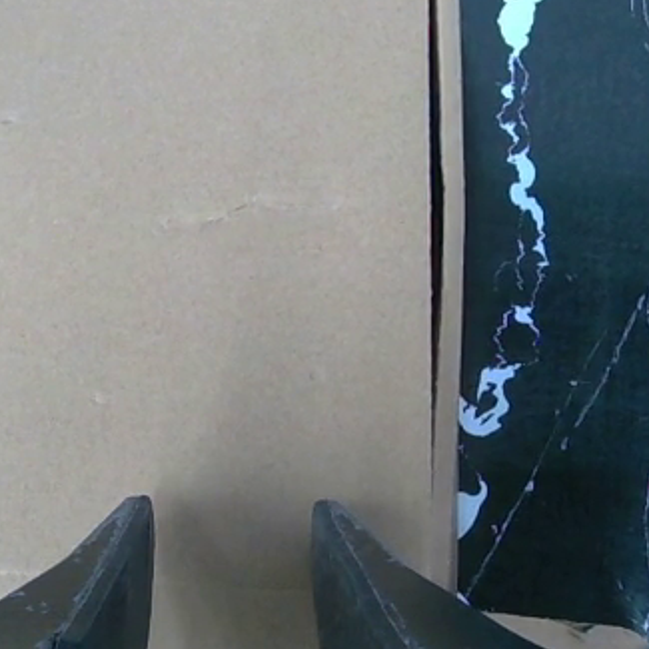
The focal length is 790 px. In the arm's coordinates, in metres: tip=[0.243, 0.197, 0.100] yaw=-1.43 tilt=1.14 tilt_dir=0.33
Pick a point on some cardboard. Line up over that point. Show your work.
Cardboard: pixel (2, 244)
Where the gripper would land: (270, 529)
Offset right in the image: about -0.075 m
Offset up in the image: about 0.079 m
Image right, in the arm's axes = (cos(yaw), sin(yaw)) = (cos(-1.43), sin(-1.43)) = (0.140, -0.990)
Image up, in the arm's axes = (-sin(yaw), cos(yaw)) = (0.990, 0.140)
Move = offset right * image right + offset up * image up = -0.075 * (0.140, -0.990) + 0.079 * (0.990, 0.140) = (0.068, 0.085) m
New position = tip + move = (0.243, 0.197) + (0.068, 0.085) = (0.311, 0.282) m
Length of the move = sqrt(0.068^2 + 0.085^2) = 0.109 m
Lined up already (within 0.02 m)? 0.109 >= 0.02, so no
